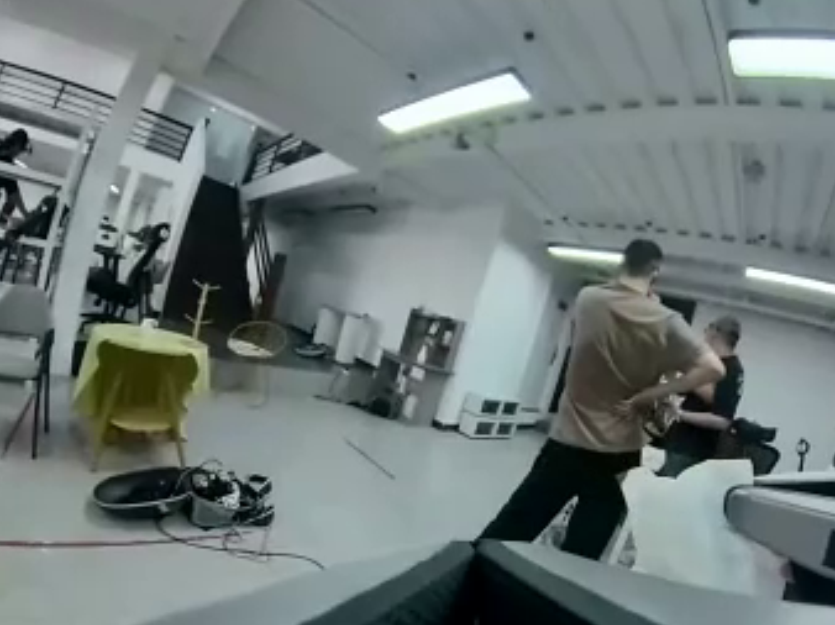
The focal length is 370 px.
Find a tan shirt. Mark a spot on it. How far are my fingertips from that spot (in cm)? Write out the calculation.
Where the fingertips would meet: at (497, 532), depth ≈ 11.0 cm
Tan shirt: at (631, 339), depth ≈ 130.4 cm
Ahead = object depth − fingertip depth = 130.4 − 11.0 = 119.4 cm
Right of the fingertips ≈ 57.5 cm
Down from the fingertips ≈ -13.3 cm
Straight-line distance = √(ahead² + right² + down²) = √(119.4² + 57.5² + (-13.3)²) = 133.2 cm
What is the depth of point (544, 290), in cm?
505.1
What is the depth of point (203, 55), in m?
2.04
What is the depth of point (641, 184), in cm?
296.2
